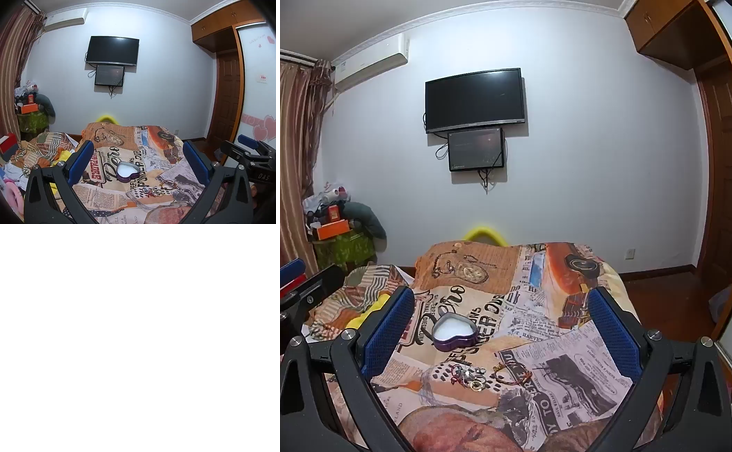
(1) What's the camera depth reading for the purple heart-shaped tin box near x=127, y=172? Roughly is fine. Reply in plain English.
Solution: Somewhere near 0.4 m.
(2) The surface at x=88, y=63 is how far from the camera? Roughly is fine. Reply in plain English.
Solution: Looks like 1.3 m.
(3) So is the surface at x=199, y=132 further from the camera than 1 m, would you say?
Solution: yep
